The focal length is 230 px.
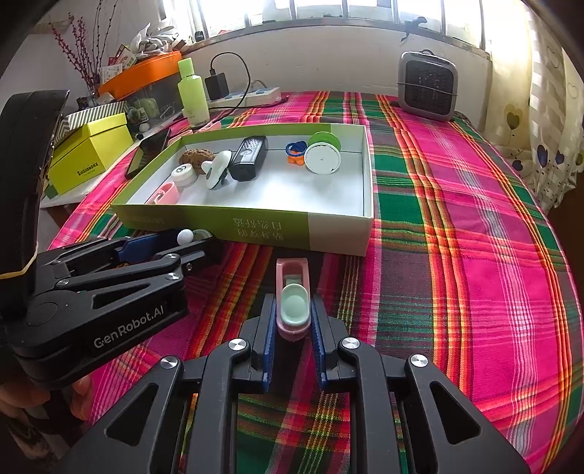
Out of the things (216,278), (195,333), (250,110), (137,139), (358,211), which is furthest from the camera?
(137,139)

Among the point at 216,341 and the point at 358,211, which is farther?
the point at 358,211

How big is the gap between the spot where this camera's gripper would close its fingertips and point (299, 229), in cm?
4.7

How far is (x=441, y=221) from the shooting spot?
157 millimetres

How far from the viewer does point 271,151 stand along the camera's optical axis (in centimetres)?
24.9

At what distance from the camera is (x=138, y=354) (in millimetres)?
115

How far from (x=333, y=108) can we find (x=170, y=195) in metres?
0.324

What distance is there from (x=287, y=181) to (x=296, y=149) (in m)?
0.042

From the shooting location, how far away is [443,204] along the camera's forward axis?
0.553ft

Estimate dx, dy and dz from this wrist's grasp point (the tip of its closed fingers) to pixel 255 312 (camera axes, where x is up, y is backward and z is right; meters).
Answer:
(-0.004, -0.001, -0.022)

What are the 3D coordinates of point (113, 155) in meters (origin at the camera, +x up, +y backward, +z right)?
(0.212, -0.380, -0.420)

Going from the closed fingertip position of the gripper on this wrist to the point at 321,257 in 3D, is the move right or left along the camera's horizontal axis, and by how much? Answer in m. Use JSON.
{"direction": "right", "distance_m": 0.020}

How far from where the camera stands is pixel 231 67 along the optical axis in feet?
1.659

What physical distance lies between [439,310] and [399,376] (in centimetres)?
7.4

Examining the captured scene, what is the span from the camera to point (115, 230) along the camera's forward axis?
0.675 ft

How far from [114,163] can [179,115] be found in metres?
0.253

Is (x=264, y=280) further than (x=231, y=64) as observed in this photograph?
No

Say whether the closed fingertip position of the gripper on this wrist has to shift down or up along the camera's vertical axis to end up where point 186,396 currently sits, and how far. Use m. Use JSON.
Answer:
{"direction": "down", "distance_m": 0.018}

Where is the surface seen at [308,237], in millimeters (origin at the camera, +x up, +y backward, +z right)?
(5, -142, 12)

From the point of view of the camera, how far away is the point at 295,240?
0.484 ft

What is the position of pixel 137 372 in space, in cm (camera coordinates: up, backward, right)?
(-8.5, -10.6, -10.2)

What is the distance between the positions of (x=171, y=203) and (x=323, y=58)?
22.26 inches

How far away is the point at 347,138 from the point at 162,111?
59.7 centimetres

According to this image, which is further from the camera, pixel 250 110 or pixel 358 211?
pixel 250 110

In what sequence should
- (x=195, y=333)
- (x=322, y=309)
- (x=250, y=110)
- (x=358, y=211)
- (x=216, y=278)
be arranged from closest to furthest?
1. (x=322, y=309)
2. (x=195, y=333)
3. (x=216, y=278)
4. (x=358, y=211)
5. (x=250, y=110)

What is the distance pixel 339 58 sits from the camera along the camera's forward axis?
1.437ft

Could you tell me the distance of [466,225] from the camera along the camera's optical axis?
150mm
